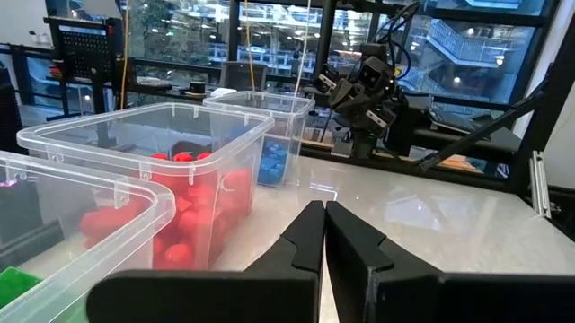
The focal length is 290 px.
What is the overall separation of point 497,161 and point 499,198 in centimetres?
32.9

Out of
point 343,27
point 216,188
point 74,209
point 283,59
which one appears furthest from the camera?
point 283,59

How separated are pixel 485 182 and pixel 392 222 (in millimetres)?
361

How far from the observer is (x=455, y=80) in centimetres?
331.6

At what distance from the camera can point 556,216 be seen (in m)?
0.662

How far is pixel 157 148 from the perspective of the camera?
0.451 meters

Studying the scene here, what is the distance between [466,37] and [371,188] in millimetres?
3439

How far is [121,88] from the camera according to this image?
2157 millimetres

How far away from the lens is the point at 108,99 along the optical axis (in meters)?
2.339

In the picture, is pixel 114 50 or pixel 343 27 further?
pixel 343 27

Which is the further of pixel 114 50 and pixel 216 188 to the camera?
pixel 114 50

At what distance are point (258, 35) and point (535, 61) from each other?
306.1 cm

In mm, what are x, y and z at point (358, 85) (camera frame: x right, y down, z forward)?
(137, -161, 588)

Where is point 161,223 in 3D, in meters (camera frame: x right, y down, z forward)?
(-0.072, 0.033, 0.163)

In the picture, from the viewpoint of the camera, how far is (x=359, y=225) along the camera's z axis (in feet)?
0.268

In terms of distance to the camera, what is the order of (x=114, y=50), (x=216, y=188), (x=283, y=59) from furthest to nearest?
(x=283, y=59) > (x=114, y=50) > (x=216, y=188)

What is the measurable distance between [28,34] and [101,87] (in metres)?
2.011

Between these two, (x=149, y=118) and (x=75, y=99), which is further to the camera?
(x=75, y=99)

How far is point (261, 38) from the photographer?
10.896 ft

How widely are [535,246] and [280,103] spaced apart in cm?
55.5

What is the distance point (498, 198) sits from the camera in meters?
0.630

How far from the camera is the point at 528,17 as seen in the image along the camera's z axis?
9.966 ft

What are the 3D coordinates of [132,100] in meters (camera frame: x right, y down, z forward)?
(-1.246, -0.517, 2.287)
